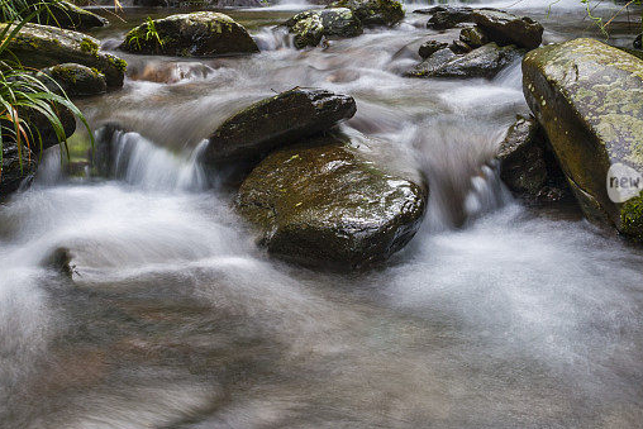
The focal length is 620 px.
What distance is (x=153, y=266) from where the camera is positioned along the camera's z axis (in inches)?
122

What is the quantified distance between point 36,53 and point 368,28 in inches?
138

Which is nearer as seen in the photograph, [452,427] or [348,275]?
[452,427]

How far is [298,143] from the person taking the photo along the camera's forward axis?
3.81 meters

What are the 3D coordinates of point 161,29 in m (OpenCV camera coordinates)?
(-1.49, -1.74, 5.87)

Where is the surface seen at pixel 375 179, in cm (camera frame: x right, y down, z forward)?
(29, -19, 328)

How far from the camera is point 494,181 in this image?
3.75 metres

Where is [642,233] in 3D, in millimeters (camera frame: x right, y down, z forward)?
(1628, 98, 2991)

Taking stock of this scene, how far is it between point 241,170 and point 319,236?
1.14m

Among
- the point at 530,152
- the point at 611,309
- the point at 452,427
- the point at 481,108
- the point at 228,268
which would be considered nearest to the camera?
the point at 452,427

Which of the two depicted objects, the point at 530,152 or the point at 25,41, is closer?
the point at 530,152

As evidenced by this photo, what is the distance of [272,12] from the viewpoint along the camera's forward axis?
8.07m

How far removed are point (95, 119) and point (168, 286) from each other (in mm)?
1995

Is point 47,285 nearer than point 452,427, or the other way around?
point 452,427

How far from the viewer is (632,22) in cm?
623

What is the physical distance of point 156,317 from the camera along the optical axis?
103 inches

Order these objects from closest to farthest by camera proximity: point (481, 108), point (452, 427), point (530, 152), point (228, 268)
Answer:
point (452, 427), point (228, 268), point (530, 152), point (481, 108)

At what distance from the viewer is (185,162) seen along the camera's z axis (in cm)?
405

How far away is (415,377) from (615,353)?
0.77 meters

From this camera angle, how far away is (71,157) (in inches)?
161

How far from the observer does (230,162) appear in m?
3.94

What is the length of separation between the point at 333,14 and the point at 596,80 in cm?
387

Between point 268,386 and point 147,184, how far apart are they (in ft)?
7.51
